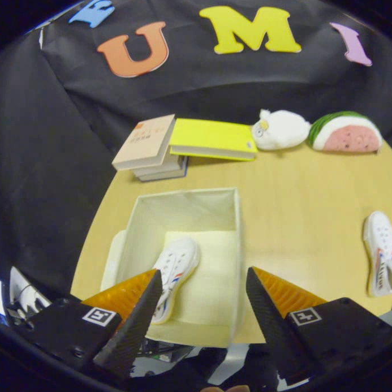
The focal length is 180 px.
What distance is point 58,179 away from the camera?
2.284 ft

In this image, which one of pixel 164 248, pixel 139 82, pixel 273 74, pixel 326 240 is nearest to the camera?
pixel 326 240

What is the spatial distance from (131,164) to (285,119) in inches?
19.06

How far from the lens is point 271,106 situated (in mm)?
606

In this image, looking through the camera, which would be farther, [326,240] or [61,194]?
[61,194]

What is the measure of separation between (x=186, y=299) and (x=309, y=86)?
88.7 centimetres

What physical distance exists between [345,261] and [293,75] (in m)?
0.714

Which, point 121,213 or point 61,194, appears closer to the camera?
point 121,213

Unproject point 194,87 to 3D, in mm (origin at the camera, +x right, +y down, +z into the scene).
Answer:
(-12, -490, 595)

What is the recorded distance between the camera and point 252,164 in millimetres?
541

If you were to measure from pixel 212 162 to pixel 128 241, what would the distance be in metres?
0.405

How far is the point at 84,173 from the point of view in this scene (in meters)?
0.830

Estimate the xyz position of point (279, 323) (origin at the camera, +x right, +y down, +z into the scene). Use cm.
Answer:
(4.2, 7.5, 6.3)

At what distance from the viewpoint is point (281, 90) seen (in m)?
0.530

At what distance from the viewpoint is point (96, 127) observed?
0.810 metres

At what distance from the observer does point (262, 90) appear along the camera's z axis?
55.2 cm

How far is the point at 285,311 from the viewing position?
7.2 centimetres
